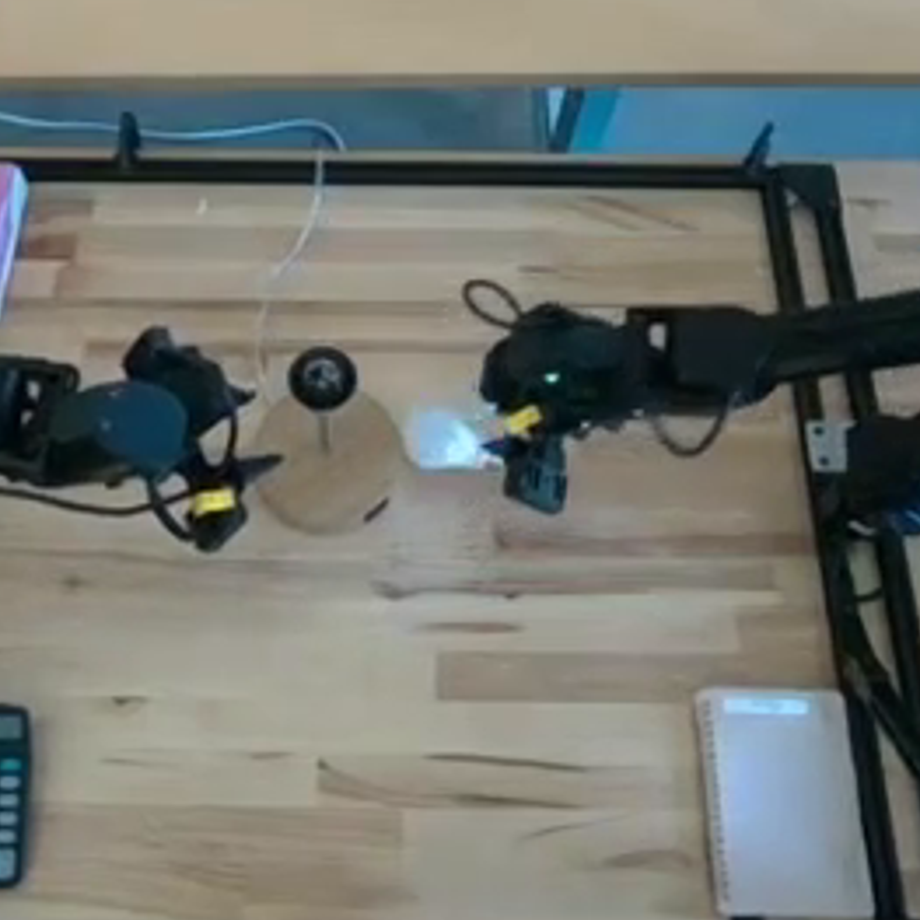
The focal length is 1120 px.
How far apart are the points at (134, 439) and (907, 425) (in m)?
0.606
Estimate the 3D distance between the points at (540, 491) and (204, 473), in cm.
28.0
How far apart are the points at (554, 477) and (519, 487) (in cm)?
3.7
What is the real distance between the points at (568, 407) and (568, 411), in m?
0.008
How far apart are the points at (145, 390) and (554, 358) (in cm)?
30.2
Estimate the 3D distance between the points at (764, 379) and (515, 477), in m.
0.222
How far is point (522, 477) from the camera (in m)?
0.927
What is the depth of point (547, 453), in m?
0.950
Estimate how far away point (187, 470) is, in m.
0.861
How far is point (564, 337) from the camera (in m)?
0.828
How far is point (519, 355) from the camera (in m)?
0.860
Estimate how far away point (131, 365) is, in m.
0.904
